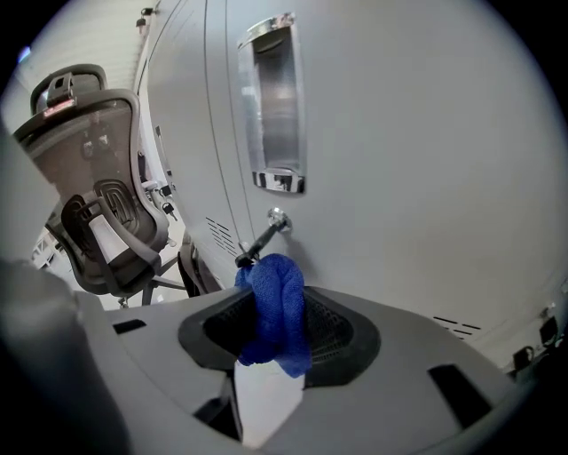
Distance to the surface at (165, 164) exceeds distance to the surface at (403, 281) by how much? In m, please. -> 0.163 m.
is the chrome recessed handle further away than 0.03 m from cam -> Yes.
